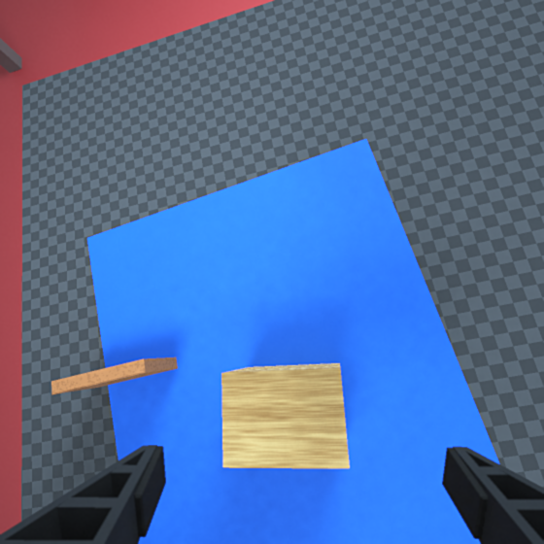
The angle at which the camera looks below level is 74°.
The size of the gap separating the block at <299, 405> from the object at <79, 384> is 5.5 cm.
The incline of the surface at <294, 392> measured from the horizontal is 0°.
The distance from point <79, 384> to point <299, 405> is 14.5 cm.
